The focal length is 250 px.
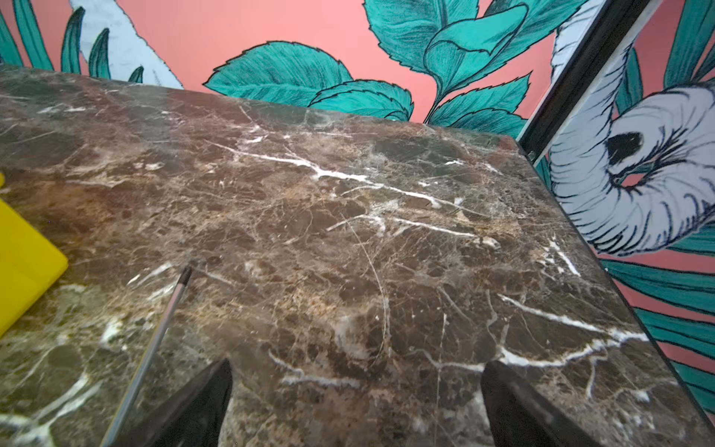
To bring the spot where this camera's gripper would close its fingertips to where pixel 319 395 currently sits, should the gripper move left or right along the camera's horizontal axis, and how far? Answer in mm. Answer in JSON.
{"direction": "left", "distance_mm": 20}

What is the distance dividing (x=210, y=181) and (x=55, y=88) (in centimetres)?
28.6

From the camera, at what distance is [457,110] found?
41.6cm

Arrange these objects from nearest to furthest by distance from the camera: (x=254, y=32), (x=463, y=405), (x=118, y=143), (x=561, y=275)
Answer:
(x=463, y=405) < (x=561, y=275) < (x=118, y=143) < (x=254, y=32)

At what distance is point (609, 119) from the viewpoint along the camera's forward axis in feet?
1.074

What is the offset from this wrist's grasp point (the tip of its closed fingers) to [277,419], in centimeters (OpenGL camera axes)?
(-4.2, -4.9, -4.6)

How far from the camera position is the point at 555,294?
215 mm

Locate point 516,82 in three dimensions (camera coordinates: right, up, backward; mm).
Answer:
(247, 209, -382)

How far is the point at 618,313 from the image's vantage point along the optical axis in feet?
0.690

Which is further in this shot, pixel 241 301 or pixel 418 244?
pixel 418 244

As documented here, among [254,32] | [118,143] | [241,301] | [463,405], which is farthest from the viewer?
[254,32]

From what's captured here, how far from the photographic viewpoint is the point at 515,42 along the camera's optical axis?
0.349 m

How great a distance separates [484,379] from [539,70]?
44.9cm

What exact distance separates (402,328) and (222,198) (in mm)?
195

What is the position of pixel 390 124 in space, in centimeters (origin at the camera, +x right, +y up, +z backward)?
(5.3, 14.6, -37.3)

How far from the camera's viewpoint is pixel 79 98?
320mm

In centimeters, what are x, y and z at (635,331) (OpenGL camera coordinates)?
(22.6, -7.7, -20.1)

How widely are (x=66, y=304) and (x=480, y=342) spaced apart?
0.931 ft

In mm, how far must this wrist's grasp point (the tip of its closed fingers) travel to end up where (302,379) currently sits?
76

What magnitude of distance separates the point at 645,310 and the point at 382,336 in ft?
0.983

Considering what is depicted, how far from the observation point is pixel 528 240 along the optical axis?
252 millimetres

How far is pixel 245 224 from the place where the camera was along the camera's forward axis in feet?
0.738

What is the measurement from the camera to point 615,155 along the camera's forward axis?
313 mm

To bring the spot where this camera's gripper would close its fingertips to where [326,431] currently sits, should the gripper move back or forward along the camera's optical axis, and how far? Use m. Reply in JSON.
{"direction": "forward", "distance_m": 0.045}

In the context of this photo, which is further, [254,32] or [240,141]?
[254,32]

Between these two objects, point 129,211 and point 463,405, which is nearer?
point 463,405

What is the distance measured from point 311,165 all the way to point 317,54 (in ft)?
0.628
